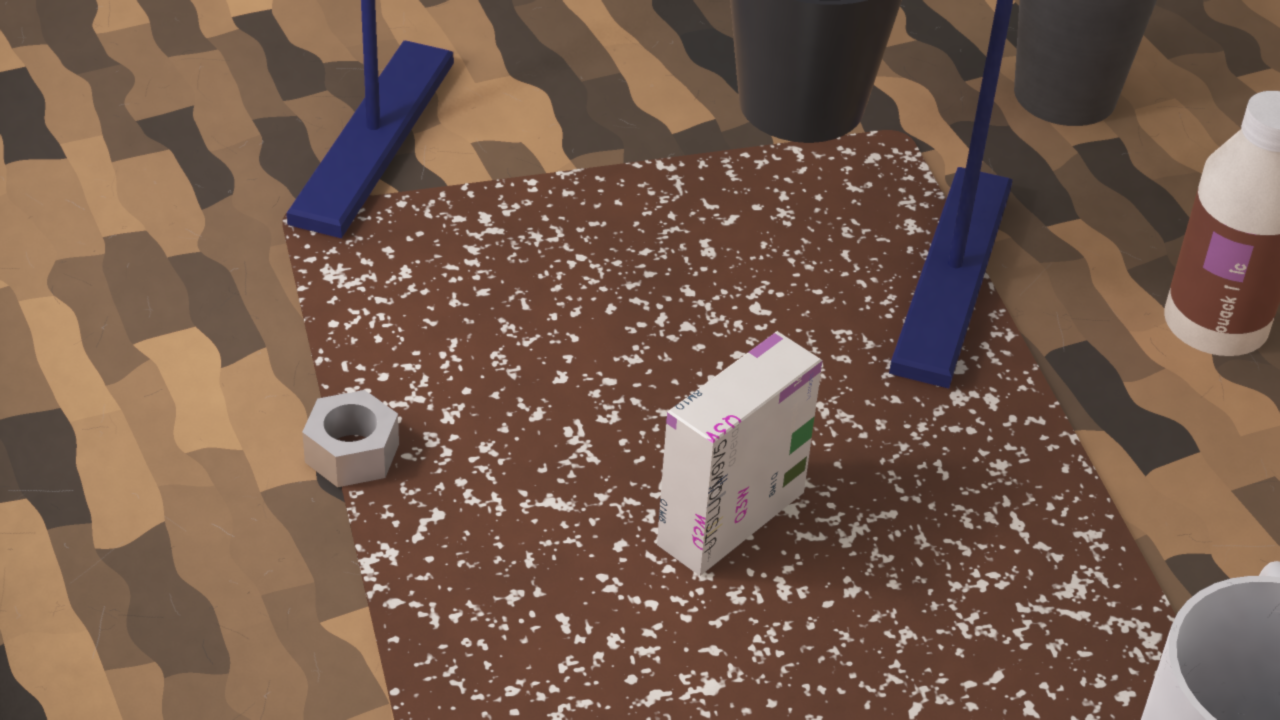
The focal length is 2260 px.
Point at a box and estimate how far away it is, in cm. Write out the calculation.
Location: (737, 452)
Edge pixels: (659, 513), (818, 385)
Span in the image = sqrt((818 - 659)^2 + (513 - 385)^2) = 204 px
Physical span: about 9.0 cm
Distance = focal length * physical span / span in the image = 2260 * 9.0 / 204 = 99.7 cm
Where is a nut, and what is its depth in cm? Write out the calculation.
Location: (345, 422)
Edge pixels: (304, 447), (398, 429)
Span in the image = sqrt((398 - 304)^2 + (447 - 429)^2) = 96 px
Physical span: about 4.3 cm
Distance = focal length * physical span / span in the image = 2260 * 4.3 / 96 = 101.2 cm
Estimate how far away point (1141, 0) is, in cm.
119.4
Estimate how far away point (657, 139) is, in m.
1.231
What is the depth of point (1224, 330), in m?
1.115
